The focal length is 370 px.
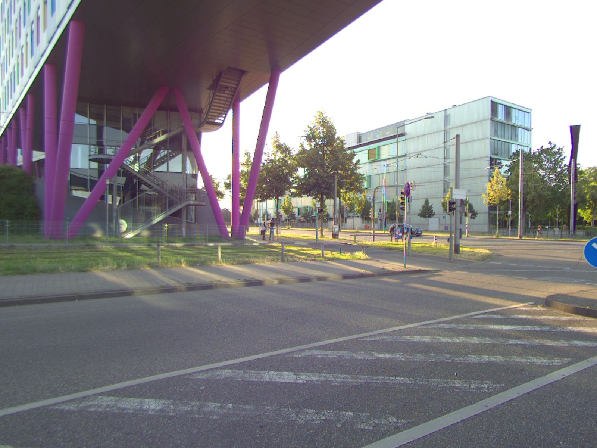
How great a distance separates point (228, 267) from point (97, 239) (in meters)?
15.5

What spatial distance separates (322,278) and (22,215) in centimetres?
2853

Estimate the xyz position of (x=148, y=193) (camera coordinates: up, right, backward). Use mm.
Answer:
(2479, -12640, -31002)

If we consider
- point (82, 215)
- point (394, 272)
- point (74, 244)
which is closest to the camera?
point (394, 272)

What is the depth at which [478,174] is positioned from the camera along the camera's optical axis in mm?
75029

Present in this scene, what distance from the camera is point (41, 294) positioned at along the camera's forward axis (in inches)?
302

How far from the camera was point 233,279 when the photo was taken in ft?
33.0

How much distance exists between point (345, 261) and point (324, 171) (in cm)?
2408

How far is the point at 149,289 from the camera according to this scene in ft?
28.8

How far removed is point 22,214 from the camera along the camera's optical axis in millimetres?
28814

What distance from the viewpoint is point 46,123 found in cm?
2567

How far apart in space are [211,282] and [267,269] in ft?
9.08

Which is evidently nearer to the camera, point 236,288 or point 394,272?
point 236,288

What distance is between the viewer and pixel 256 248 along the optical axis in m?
20.5

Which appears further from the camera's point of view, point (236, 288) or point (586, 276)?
point (586, 276)

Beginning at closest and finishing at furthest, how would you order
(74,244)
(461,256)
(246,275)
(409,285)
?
(409,285) < (246,275) < (461,256) < (74,244)

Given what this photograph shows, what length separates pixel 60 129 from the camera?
2223 cm

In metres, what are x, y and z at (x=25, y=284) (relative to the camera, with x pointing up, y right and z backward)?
(-1.33, -6.25, -8.44)

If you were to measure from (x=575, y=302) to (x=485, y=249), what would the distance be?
50.1 feet

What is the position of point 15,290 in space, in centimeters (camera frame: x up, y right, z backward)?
(-137, -606, -789)

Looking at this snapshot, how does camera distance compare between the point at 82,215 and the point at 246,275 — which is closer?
the point at 246,275

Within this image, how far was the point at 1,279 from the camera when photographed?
9037 millimetres

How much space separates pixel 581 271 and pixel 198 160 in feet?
88.3
